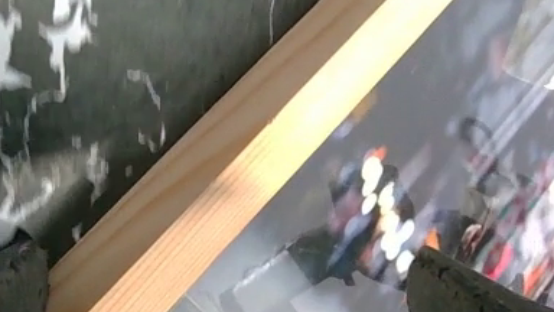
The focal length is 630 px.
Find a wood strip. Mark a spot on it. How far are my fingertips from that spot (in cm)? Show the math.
Where the fingertips would meet: pixel (224, 254), depth ≈ 14.9 cm
Wood strip: pixel (132, 266), depth ≈ 14.5 cm
Forward = object depth - fingertip depth = 14.5 - 14.9 = -0.4 cm
Right of the fingertips ≈ -2.1 cm
Down from the fingertips ≈ 0.2 cm
Distance = sqrt(forward^2 + right^2 + down^2) = sqrt((-0.4)^2 + (-2.1)^2 + 0.2^2) = 2.1 cm
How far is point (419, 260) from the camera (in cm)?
13.9
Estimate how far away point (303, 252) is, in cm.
20.7
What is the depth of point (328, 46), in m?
0.164
